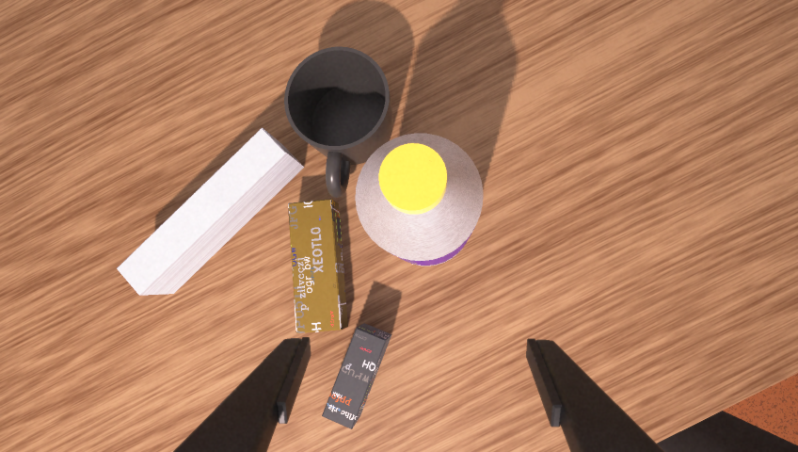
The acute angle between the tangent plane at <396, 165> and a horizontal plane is 0°.
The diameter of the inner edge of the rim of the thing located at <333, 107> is 2.6 inches.
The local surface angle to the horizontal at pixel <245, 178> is 0°.
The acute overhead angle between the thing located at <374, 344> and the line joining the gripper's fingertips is 69°.
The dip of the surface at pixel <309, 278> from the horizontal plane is 0°.
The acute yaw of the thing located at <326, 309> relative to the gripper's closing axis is 85°.
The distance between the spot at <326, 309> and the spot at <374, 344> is 1.7 inches.
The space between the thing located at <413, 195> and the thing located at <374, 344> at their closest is 2.1 inches.
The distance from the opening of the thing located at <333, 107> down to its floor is 2.1 inches.
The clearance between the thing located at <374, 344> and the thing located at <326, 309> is 0.4 inches.
